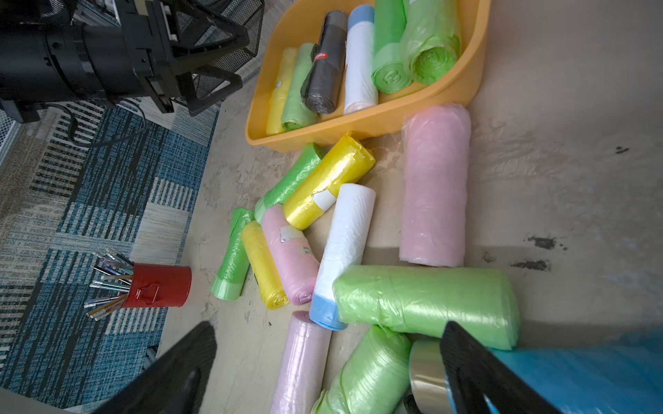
### Assuming the green roll at [408, 299] stays put, should the pink roll at [438, 128] be carried down or up in the picture to reach it?
Options: up | down
down

### Horizontally, is the gripper to the left or right of the pink roll at [438, 128] in the frame?
Options: right | left
left

### In this image, should the gripper shift left or right to widen the gap between itself and the green roll at [408, 299]?
Options: left | right
left

